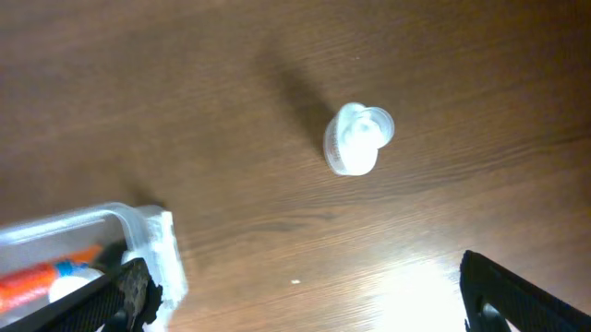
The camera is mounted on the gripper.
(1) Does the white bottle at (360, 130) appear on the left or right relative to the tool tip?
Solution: Right.
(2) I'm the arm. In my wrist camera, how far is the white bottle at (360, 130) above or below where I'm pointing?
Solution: Up 0.1cm.
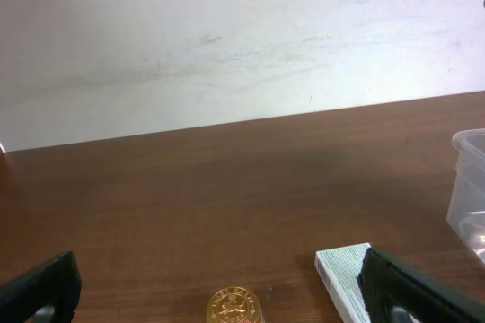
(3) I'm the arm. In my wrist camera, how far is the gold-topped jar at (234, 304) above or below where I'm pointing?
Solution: Down 11.0cm.
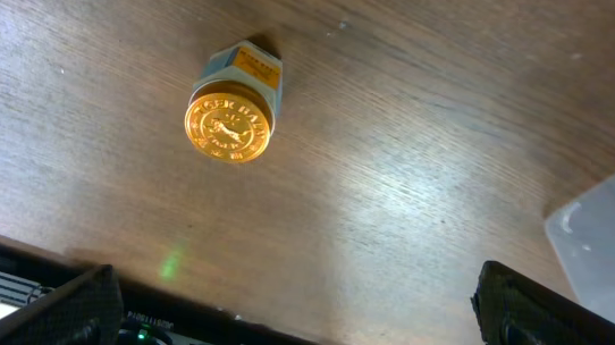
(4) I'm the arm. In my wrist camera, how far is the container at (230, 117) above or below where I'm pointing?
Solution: Up 1.6cm.
